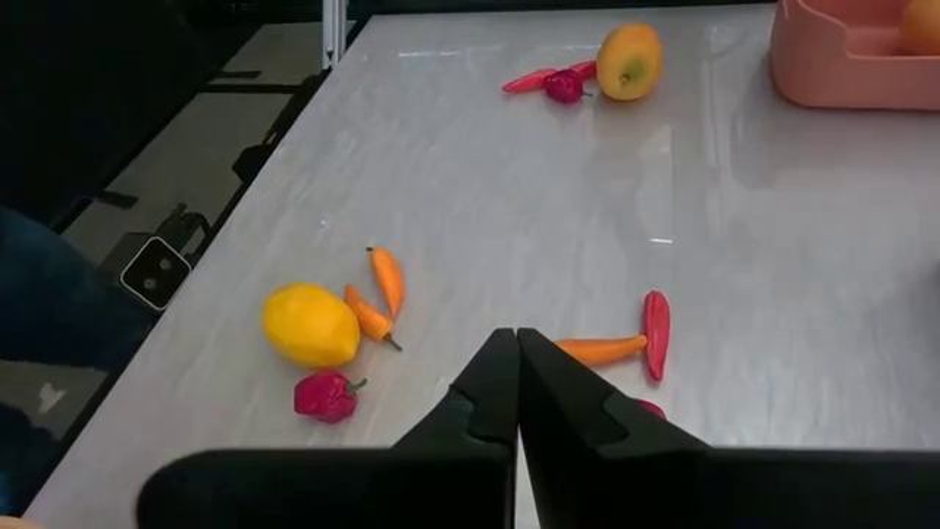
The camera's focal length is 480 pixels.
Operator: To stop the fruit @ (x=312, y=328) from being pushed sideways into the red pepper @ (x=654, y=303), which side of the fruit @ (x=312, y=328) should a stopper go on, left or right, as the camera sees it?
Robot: Right
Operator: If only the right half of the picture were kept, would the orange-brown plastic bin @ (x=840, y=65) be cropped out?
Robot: No
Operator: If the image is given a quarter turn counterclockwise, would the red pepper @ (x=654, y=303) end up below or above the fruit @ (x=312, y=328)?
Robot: Above
